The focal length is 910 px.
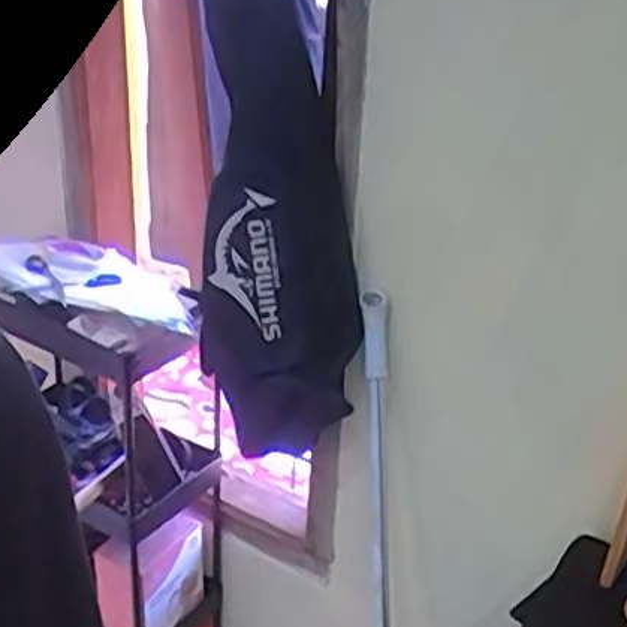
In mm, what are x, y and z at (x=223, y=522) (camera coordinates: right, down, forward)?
(-135, 316, 1368)

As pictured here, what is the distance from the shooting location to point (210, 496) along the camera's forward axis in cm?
137.3

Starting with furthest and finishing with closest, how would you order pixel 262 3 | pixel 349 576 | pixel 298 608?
pixel 298 608 > pixel 349 576 > pixel 262 3

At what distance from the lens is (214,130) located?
4.320ft

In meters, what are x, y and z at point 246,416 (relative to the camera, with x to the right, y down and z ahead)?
(-0.078, 0.119, 1.047)

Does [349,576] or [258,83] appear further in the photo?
[349,576]

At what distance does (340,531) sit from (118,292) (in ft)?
1.421

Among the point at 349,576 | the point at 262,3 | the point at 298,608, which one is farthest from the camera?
the point at 298,608

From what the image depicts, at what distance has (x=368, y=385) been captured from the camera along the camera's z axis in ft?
3.464

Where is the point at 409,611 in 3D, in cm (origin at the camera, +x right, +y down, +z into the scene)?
(12.9, 40.2, 121.5)

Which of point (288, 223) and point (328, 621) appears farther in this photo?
point (328, 621)

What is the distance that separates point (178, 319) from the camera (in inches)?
45.05

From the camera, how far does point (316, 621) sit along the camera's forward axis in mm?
1355

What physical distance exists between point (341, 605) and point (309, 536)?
0.112 meters

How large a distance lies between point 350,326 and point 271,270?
0.367 feet

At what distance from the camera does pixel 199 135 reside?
1352 mm

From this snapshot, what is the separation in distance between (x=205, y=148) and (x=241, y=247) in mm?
395

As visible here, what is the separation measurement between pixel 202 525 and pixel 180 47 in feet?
2.288

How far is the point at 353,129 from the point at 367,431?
35.2 centimetres

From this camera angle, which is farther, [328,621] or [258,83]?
[328,621]

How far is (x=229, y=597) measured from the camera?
1.450 metres

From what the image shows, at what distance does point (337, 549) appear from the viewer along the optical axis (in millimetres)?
1242

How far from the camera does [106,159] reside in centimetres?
131.1
